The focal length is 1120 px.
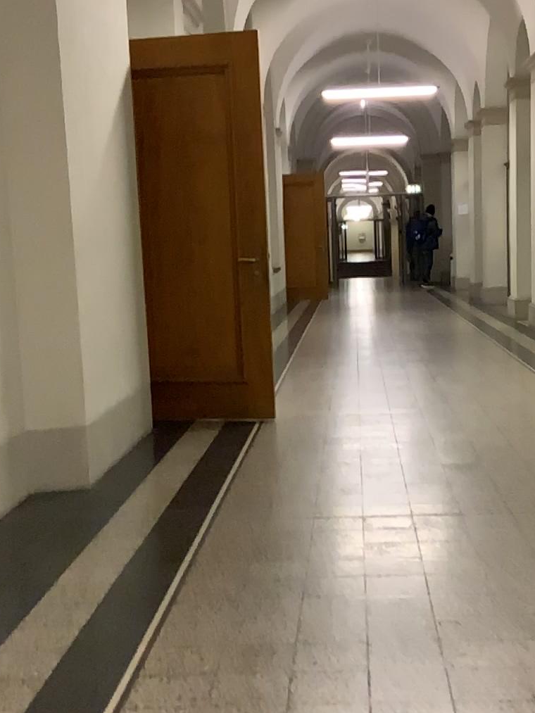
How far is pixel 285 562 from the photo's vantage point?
3.84m

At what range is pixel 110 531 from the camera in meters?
4.36

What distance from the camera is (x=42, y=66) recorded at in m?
5.07

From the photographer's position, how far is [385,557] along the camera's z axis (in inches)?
152

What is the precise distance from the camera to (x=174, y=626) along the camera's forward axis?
10.8 ft

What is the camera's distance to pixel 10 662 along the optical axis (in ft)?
10.0

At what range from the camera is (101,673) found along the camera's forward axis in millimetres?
2938

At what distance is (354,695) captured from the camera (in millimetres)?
2732

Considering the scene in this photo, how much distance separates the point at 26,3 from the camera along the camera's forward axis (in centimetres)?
506
